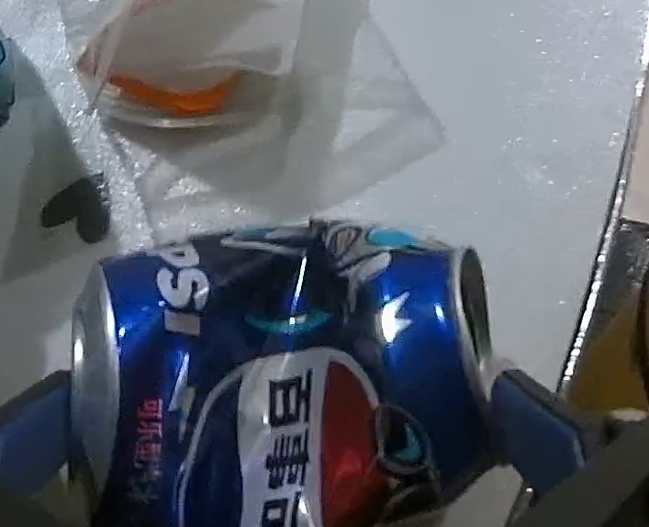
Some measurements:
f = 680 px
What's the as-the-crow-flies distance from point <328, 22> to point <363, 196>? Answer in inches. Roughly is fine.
3 in
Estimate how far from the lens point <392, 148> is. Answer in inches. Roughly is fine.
9 in
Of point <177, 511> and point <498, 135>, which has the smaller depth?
Point <177, 511>
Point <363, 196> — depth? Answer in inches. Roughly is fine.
8 in
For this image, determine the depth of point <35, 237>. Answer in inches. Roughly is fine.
8 in
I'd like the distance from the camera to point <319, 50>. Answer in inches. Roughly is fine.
9 in
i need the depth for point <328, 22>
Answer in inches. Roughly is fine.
9 in
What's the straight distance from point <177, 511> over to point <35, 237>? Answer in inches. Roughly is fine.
6 in
